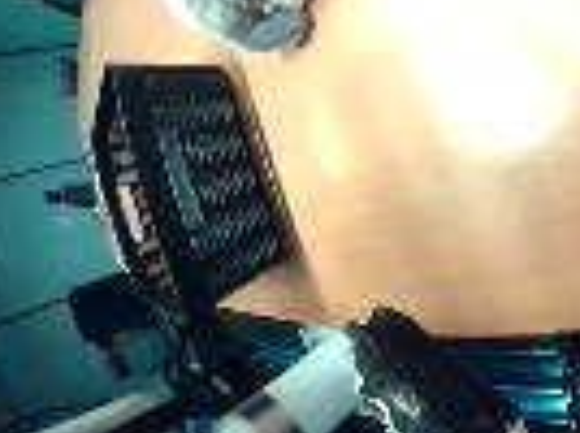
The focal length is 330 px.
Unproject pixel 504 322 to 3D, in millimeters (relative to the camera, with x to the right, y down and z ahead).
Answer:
(155, 89, 209)

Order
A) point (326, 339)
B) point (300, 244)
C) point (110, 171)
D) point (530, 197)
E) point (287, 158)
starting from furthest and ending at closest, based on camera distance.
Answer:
point (110, 171) → point (326, 339) → point (300, 244) → point (287, 158) → point (530, 197)

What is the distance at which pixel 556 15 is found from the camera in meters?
0.067

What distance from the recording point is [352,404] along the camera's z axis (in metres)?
0.405

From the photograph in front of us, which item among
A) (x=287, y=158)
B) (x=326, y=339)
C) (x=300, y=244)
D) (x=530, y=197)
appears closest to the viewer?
(x=530, y=197)

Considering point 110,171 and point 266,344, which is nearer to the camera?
point 110,171

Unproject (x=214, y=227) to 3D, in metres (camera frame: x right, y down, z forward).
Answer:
(-0.080, 0.013, 0.353)

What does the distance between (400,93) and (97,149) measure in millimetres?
590

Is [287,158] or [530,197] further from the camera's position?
[287,158]

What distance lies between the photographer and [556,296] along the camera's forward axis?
170 millimetres

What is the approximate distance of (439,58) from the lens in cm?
17.6

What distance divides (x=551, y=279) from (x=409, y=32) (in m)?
0.198

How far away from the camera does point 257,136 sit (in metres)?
0.372

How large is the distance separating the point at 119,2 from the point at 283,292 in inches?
34.03

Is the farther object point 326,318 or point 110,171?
point 110,171

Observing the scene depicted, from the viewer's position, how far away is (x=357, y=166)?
10.55 inches

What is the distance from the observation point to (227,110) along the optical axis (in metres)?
0.375

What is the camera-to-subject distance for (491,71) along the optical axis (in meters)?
0.153

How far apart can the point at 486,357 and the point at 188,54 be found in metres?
0.548

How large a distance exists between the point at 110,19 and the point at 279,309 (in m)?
0.969

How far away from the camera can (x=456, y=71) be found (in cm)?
17.1

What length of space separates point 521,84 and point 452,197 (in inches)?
3.62

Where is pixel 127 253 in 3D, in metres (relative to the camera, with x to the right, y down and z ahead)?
(-0.308, 0.077, 0.614)
